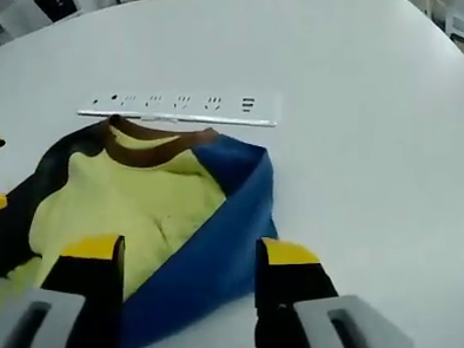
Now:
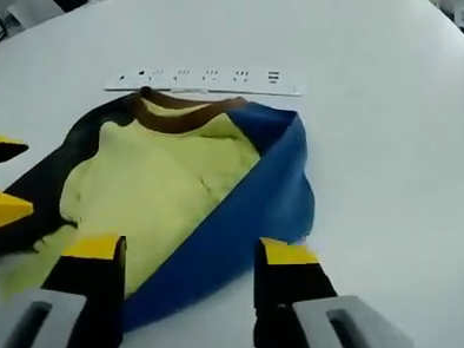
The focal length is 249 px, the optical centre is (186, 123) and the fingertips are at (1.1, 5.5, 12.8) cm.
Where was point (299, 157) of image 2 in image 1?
[267, 198]
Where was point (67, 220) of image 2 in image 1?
[36, 252]
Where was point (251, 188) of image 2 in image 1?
[215, 231]
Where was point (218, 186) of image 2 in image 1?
[176, 233]
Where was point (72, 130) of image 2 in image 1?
[43, 158]
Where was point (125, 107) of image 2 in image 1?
[95, 136]
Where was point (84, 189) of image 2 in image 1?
[52, 222]
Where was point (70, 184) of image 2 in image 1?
[39, 216]
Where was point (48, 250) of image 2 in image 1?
[20, 278]
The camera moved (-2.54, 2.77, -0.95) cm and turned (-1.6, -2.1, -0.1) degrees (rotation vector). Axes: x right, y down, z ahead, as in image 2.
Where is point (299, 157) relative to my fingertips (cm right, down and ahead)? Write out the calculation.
Same point in image 1: (267, 198)
Lens distortion: too large to triangulate
Depth ≈ 18.2 cm
Right of the camera ≈ 9.0 cm
Down from the camera ≈ 2.7 cm
From the fingertips = (right, down, depth) - fingertips = (9.0, 2.7, 18.2) - (1.1, 5.5, 12.8) = (7.9, -2.8, 5.4) cm
If I closed now, would that point be between the fingertips? no
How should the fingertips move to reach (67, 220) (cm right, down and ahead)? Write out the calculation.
Same point in image 1: (36, 252)
Lens distortion: too large to triangulate
Depth ≈ 19.9 cm
Right of the camera ≈ -11.0 cm
Down from the camera ≈ 8.9 cm
From the fingertips = (right, down, depth) - fingertips = (-11.0, 8.9, 19.9) - (1.1, 5.5, 12.8) = (-12.1, 3.4, 7.1) cm
If I closed now, would that point be between the fingertips? no
